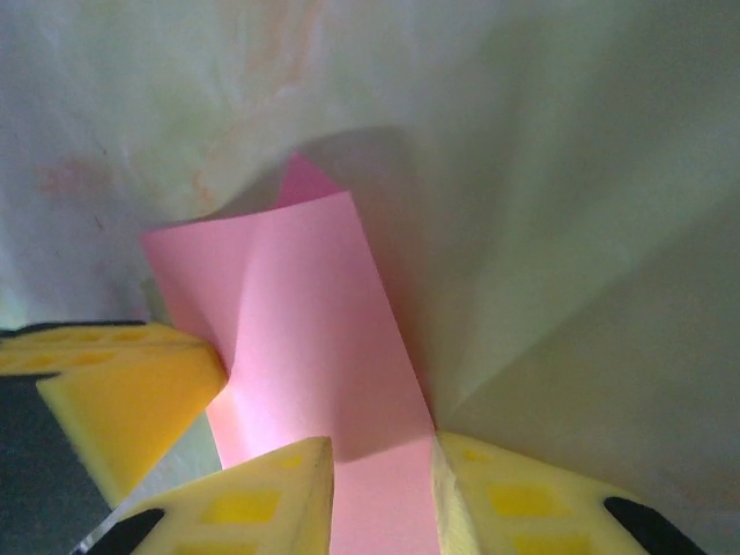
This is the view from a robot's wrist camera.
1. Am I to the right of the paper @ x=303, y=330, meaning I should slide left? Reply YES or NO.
YES
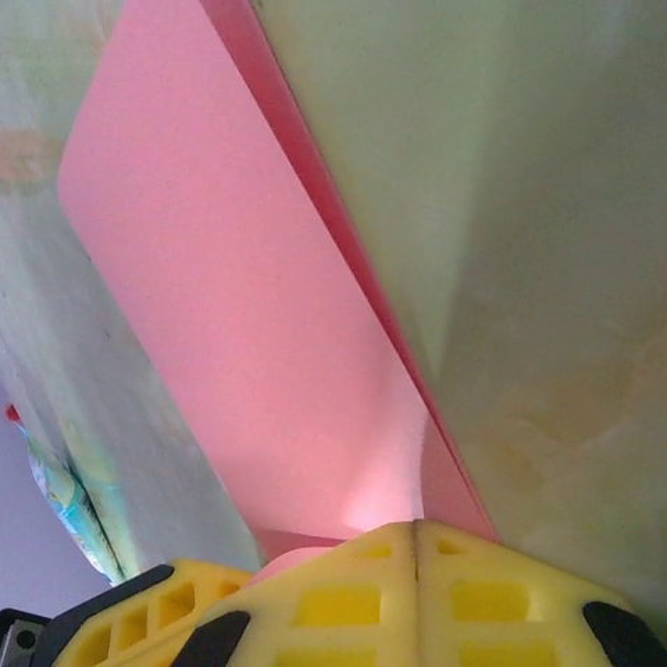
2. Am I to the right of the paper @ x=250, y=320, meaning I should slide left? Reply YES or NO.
YES
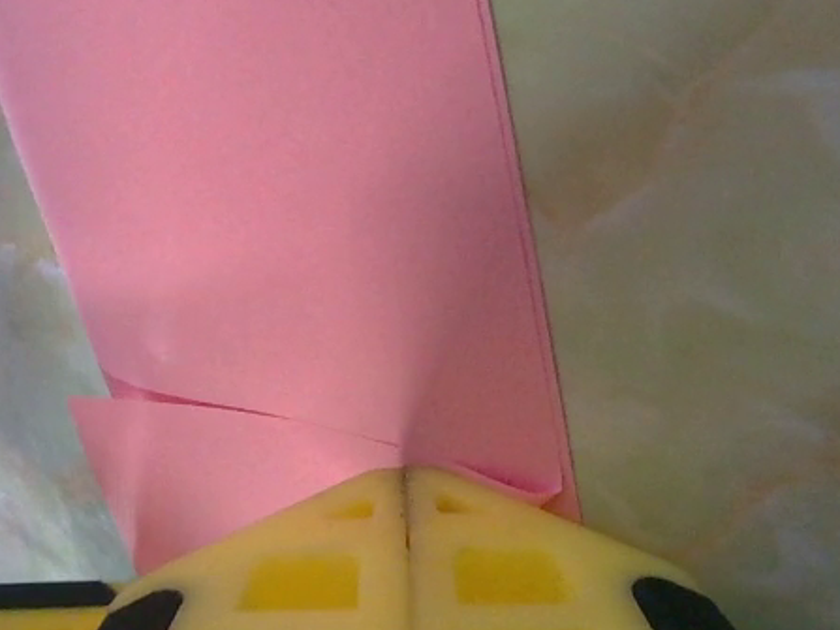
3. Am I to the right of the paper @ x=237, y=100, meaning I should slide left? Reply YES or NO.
YES
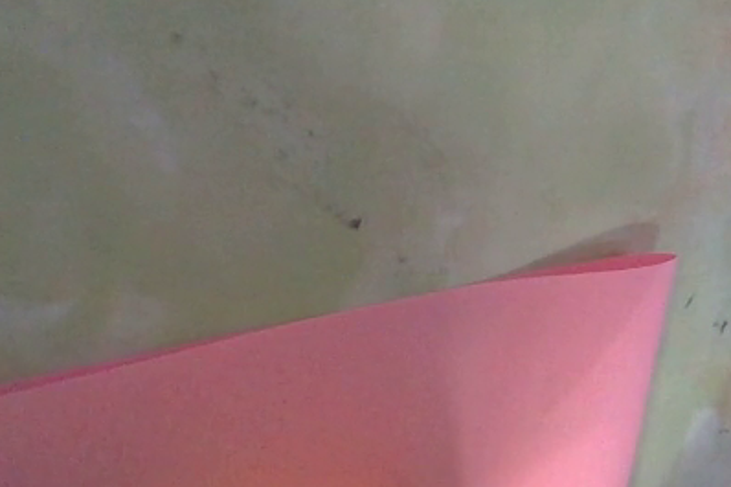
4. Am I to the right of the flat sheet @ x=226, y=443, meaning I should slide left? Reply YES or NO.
YES
